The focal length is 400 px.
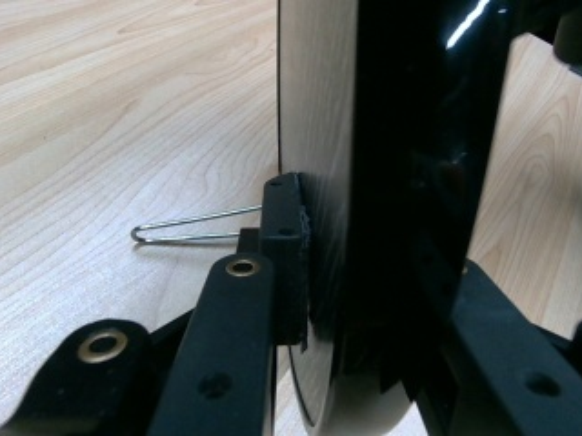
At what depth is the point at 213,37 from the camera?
12.06 inches

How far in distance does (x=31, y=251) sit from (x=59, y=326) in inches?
1.56

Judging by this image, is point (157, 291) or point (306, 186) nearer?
point (306, 186)

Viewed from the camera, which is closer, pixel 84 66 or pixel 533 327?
pixel 533 327

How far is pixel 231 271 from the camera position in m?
0.077

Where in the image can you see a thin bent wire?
[184, 226]

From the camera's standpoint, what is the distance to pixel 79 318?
0.553 feet

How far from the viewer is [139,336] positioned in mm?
62

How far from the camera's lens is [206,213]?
0.699 ft

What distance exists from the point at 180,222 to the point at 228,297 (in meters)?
0.144

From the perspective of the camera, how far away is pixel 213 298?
69mm

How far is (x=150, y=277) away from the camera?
18.6 centimetres

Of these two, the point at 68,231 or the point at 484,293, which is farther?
the point at 68,231

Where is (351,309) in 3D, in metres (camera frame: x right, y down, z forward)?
(0.010, 0.014, 0.062)

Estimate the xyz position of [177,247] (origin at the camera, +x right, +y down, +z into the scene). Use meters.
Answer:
(-0.057, 0.015, 0.198)

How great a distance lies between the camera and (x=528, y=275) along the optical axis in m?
0.239

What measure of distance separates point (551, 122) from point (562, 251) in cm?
14.9

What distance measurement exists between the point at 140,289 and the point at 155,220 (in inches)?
1.51
